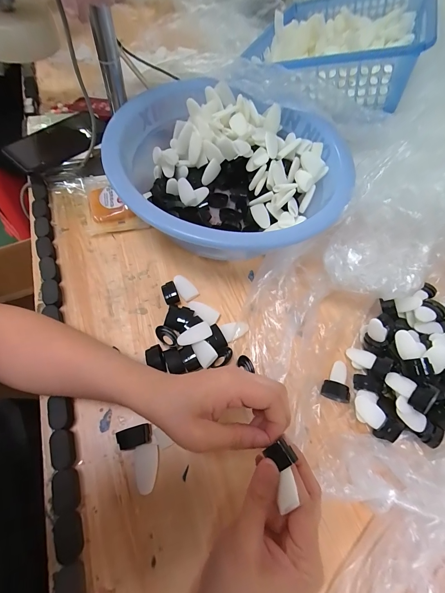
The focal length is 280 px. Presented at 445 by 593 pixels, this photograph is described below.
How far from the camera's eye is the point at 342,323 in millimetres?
385

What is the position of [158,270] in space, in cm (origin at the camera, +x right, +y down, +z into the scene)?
(-9.5, -3.8, 41.4)

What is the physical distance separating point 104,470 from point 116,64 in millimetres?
564

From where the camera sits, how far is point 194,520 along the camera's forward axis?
0.279 meters

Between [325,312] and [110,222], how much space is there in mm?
348

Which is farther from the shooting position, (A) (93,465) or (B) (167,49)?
(B) (167,49)

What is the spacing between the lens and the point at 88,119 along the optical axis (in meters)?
0.522

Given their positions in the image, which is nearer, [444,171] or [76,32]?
[444,171]

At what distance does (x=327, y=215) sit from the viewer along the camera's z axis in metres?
0.346

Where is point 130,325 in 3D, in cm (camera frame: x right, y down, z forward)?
(-12.3, 3.8, 37.3)

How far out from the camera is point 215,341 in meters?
0.367

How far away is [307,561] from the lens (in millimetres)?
184

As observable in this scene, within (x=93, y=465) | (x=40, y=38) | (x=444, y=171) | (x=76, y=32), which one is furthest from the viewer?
(x=76, y=32)

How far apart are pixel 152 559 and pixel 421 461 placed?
0.281 m

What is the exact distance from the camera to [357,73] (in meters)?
0.432

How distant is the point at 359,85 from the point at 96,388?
567 millimetres

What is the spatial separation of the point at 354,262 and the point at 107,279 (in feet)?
1.128

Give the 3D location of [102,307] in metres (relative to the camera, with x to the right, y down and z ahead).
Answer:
(-0.163, 0.015, 0.378)

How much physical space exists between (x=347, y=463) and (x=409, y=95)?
0.562m

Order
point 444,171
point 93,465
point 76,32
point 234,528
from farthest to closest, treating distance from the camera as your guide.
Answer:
point 76,32, point 444,171, point 93,465, point 234,528

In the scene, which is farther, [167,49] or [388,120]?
[167,49]

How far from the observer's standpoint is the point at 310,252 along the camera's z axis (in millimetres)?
414

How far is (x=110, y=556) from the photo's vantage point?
0.261 m
